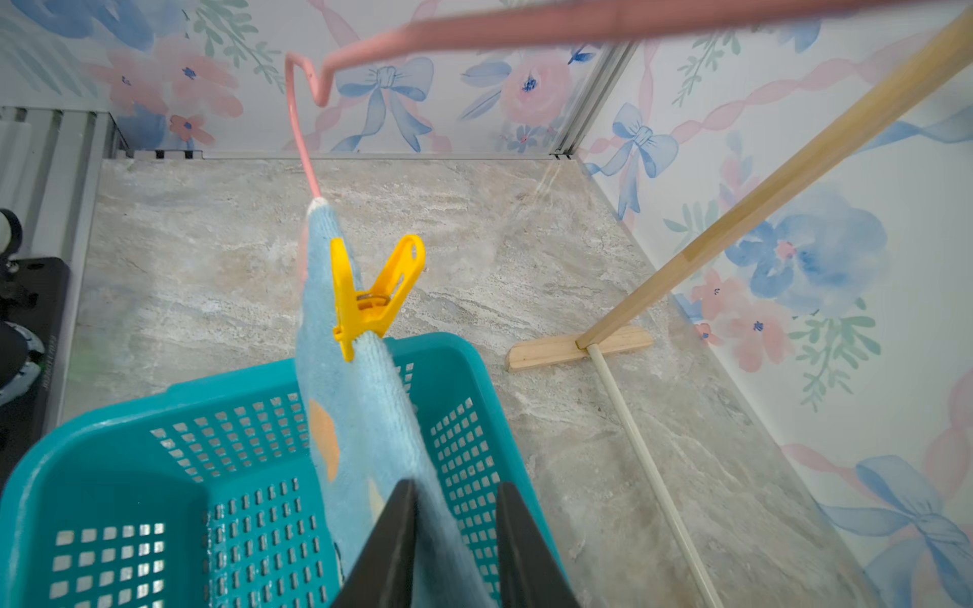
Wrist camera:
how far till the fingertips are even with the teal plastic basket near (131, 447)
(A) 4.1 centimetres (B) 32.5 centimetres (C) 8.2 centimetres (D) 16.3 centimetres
(C) 8.2 centimetres
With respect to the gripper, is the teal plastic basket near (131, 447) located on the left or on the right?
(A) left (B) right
(A) left
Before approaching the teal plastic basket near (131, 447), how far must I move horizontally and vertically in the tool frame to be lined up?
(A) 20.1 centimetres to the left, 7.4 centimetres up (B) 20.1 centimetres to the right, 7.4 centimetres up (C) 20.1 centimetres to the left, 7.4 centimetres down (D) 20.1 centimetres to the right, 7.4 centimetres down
(C) 20.1 centimetres to the left, 7.4 centimetres down
